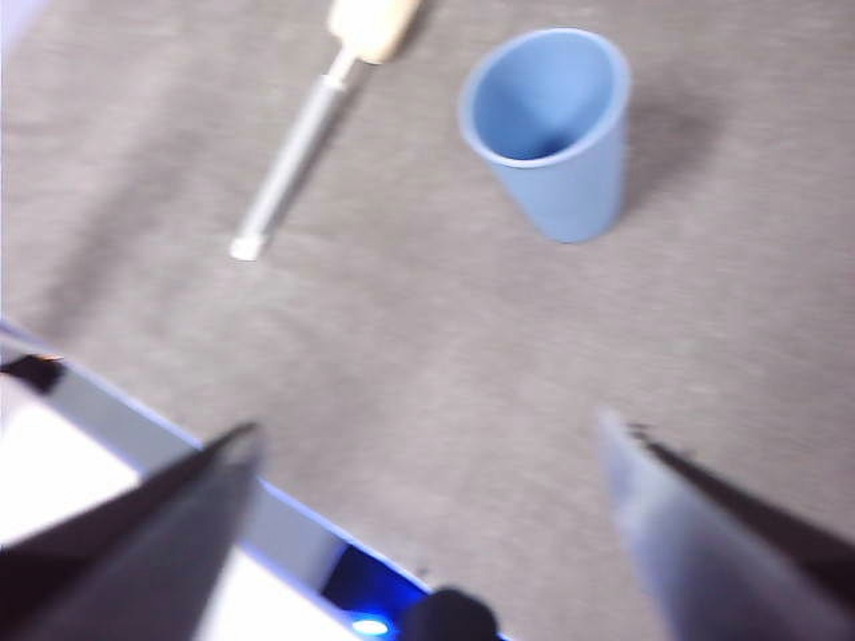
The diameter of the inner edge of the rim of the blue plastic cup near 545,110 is 7.8 cm.
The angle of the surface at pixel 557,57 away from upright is 5°.
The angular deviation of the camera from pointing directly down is 30°.
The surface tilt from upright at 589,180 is 7°.
